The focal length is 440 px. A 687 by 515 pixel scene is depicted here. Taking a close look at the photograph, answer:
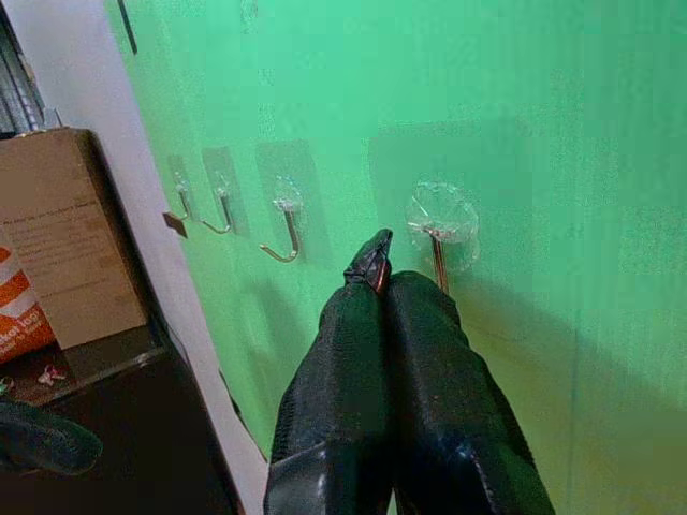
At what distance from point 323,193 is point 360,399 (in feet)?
0.37

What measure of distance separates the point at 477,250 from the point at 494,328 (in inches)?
0.87

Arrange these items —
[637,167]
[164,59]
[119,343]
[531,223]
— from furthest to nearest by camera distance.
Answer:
1. [119,343]
2. [164,59]
3. [531,223]
4. [637,167]

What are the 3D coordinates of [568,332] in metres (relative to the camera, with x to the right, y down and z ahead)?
(0.051, 0.018, 0.096)

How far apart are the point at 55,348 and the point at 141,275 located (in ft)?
0.71

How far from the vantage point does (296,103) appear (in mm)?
161

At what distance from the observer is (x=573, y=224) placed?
0.285 ft

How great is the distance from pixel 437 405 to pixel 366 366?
12mm

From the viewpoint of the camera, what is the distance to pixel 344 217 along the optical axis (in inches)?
6.29

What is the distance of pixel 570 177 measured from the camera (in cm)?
8.4

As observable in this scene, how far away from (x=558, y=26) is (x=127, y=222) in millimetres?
901

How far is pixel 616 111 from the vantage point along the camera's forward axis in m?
0.07

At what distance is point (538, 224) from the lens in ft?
0.31

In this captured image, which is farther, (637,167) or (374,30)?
(374,30)

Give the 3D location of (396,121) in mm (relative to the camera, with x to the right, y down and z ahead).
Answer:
(15, -37, 119)

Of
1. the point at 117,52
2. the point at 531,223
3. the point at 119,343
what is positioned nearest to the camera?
the point at 531,223

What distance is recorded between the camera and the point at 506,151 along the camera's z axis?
9.4 cm

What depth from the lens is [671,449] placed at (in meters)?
0.09

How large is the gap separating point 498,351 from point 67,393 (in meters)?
0.82

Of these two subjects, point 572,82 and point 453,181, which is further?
point 453,181

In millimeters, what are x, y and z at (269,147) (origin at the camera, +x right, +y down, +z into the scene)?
(-33, -47, 193)

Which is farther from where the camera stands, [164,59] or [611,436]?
[164,59]

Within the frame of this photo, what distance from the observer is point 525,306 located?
104 mm
